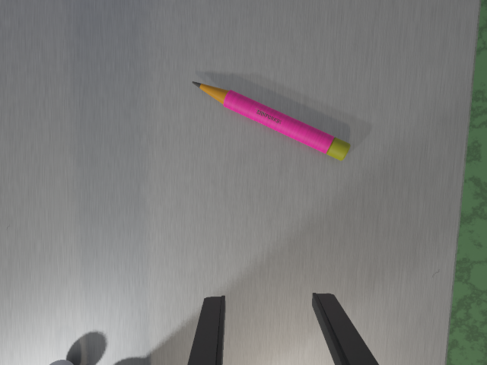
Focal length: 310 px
Q1. left or right of the gripper, the marker?
A1. Right, that's it.

Q2. left or right of the gripper, the surface at (49, 72)?
A2. Left, that's it.

Q3. left or right of the gripper, the surface at (304, 46)?
A3. Right, that's it.

